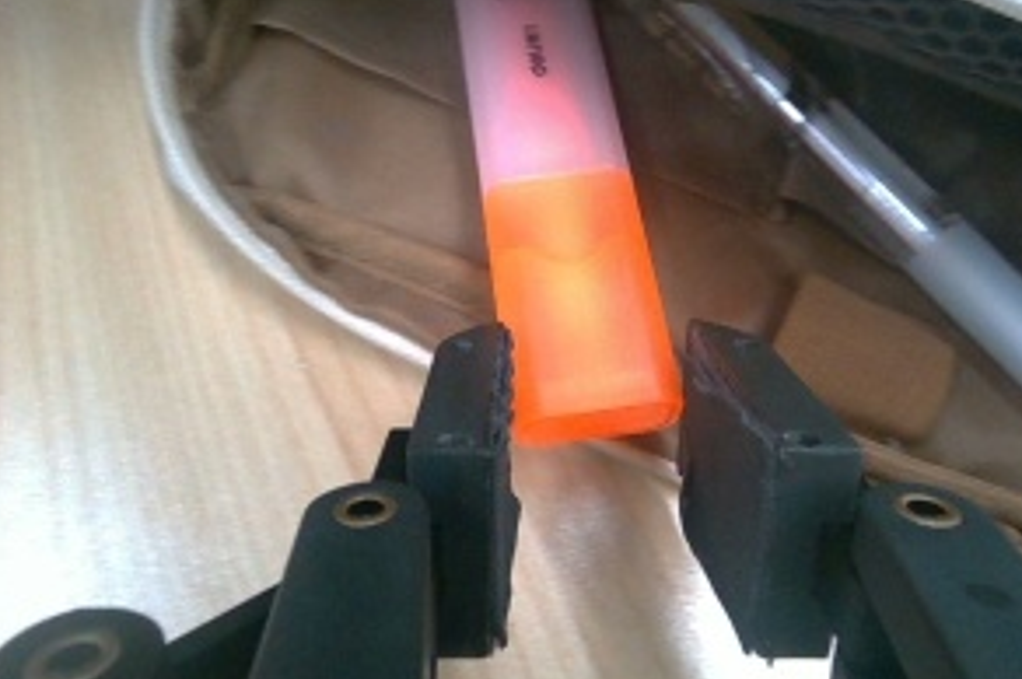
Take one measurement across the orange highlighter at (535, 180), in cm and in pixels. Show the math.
True size ≈ 2.1 cm
Endpoints: (481, 190), (629, 164)
Apparent size = sqrt((629 - 481)^2 + (190 - 164)^2) = 150 px
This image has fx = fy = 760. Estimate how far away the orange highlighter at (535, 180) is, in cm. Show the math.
Distance from the camera = focal length * true size / apparent size = 760 * 2.1 / 150 = 10.6 cm
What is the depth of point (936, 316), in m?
0.122
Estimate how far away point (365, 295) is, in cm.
12.7
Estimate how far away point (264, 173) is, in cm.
13.8
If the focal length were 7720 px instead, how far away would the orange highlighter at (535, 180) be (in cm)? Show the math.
Distance from the camera = focal length * true size / apparent size = 7720 * 2.1 / 150 = 108.1 cm
